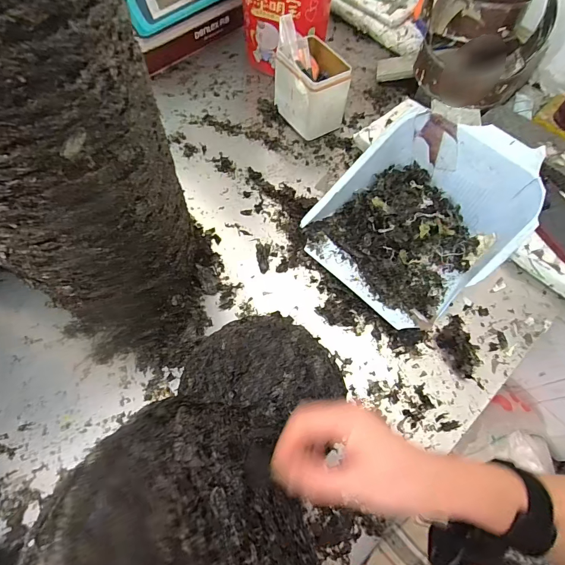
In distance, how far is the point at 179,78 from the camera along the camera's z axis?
705mm

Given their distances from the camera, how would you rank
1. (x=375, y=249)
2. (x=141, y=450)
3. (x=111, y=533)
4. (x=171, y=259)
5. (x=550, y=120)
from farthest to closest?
1. (x=550, y=120)
2. (x=375, y=249)
3. (x=171, y=259)
4. (x=141, y=450)
5. (x=111, y=533)

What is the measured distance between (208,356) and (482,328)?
378 millimetres

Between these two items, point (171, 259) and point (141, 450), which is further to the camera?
point (171, 259)

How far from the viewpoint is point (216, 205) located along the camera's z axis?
1.891 feet

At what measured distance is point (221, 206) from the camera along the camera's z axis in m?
0.576

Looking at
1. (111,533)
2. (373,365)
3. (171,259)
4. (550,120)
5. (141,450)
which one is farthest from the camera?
(550,120)

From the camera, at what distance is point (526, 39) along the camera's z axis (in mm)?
581

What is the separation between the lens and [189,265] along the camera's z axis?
481 mm

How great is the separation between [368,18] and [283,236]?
0.561m

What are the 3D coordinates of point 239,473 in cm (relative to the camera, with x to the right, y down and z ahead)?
(-3.4, 15.0, 27.7)

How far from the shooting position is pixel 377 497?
244 mm

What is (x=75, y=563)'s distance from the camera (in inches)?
6.82

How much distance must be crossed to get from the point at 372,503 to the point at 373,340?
25.6 cm

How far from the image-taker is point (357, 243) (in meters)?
0.535

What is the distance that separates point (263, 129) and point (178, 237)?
1.109 ft

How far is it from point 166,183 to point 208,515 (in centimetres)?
28.2

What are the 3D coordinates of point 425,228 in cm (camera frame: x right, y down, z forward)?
(21.4, -8.1, 52.6)

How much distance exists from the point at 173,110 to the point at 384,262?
48.1 centimetres

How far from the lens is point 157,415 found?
0.251 m

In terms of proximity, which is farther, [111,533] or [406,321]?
[406,321]

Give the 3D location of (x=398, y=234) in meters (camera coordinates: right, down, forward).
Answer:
(0.172, -0.071, 0.524)
